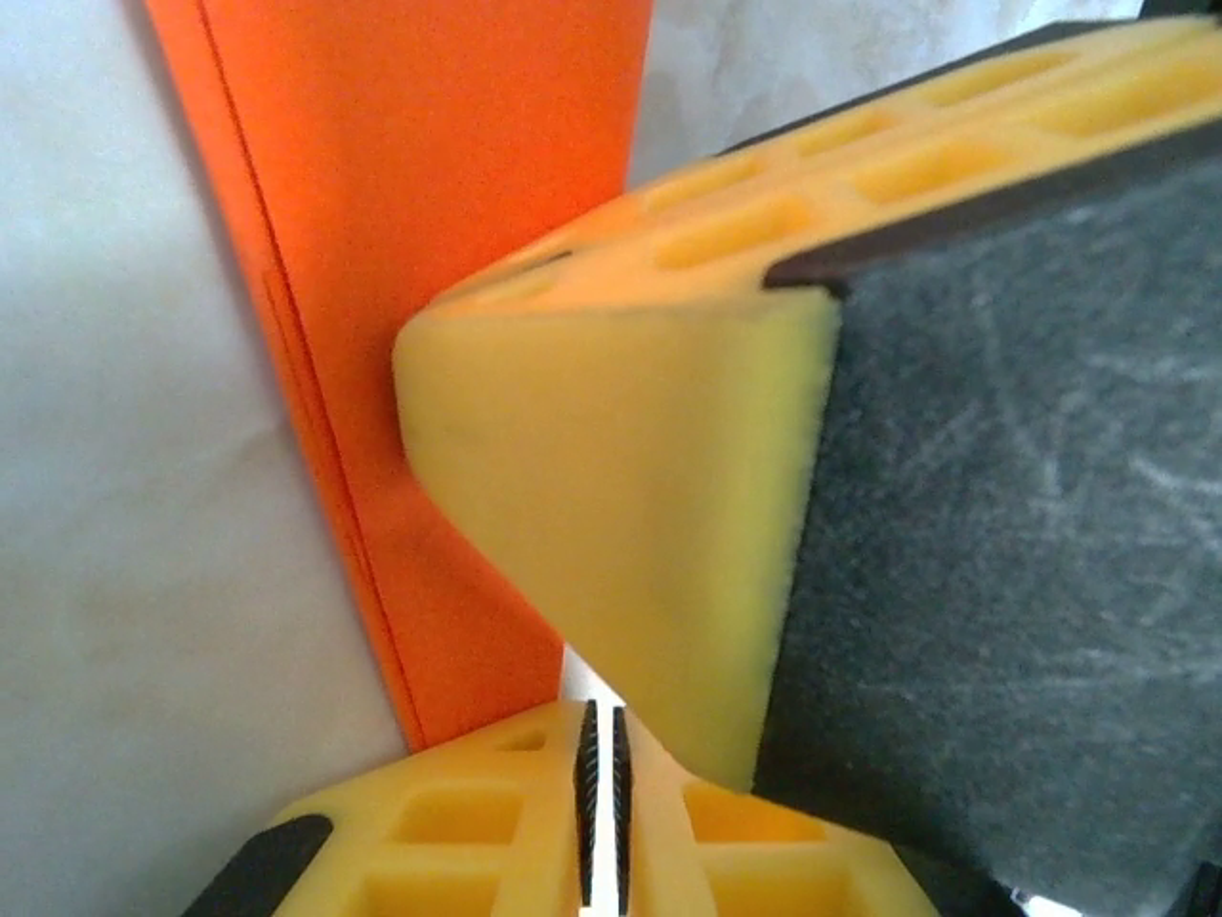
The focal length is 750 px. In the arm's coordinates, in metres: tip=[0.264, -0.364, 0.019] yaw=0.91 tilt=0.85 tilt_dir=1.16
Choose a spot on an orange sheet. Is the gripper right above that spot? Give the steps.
Orange sheet: at (388, 142)
Spot straight below the gripper: (580, 725)
Gap right in the image: about -0.024 m
Gap up in the image: about 0.067 m
Image right, in the arm's axes = (cos(yaw), sin(yaw)) = (cos(0.91), sin(0.91)) = (0.614, 0.790)
Image up, in the arm's axes = (-sin(yaw), cos(yaw)) = (-0.790, 0.614)
Move = gap right * image right + gap up * image up = -0.024 * (0.614, 0.790) + 0.067 * (-0.790, 0.614) = (-0.068, 0.022) m
Target = tip + move = (0.264, -0.364) + (-0.068, 0.022) = (0.196, -0.342) m
Distance to move = sqrt((-0.068)^2 + 0.022^2) = 0.071 m
Lined up (within 0.02 m)? 0.071 >= 0.02, so no
